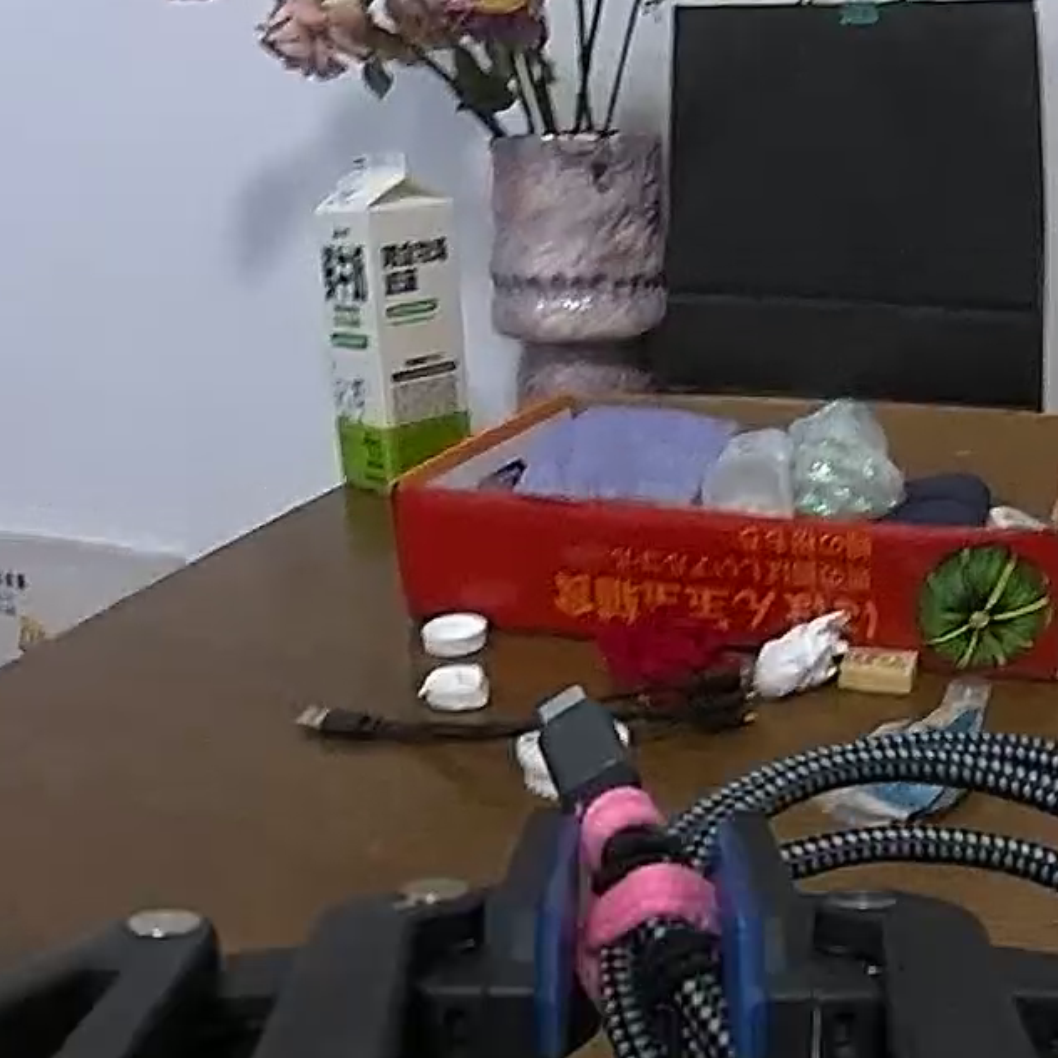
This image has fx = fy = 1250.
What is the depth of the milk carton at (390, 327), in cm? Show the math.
Physical span ~ 9.7 cm
Edges: (324, 332), (461, 322)
Span in the image = sqrt((461 - 324)**2 + (332 - 322)**2) = 137 px
Depth = focal length * physical span / span in the image = 1250 * 9.7 / 137 = 88.5 cm
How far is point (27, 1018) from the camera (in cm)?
7.5
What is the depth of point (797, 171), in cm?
78.4
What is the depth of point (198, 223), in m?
1.10
